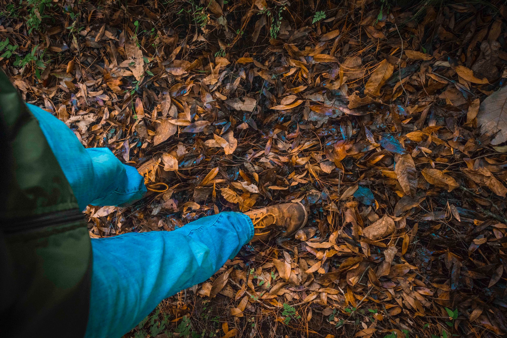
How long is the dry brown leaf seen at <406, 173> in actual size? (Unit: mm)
Somewhere around 133 millimetres.
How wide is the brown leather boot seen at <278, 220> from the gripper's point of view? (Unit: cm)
Around 10.5 centimetres across.
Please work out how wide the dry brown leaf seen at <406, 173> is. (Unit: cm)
6.7 centimetres wide.
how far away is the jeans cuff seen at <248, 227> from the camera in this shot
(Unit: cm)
83.2 centimetres.
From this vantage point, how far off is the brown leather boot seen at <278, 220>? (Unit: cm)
The brown leather boot seen at <278, 220> sits about 87.4 centimetres away.
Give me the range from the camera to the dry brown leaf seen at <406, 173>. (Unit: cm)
Around 81.2 centimetres.
